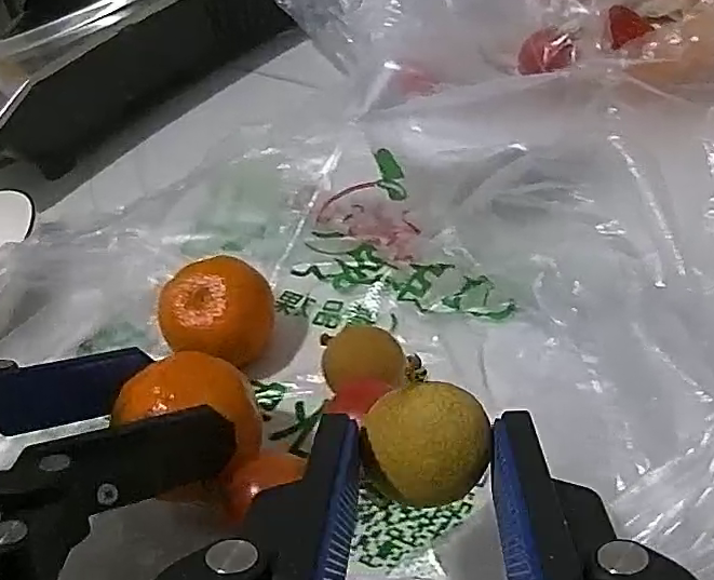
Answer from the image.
Locate a small yellow-brown round fruit and estimate the distance from the camera (centimetres).
(428, 442), 12 centimetres
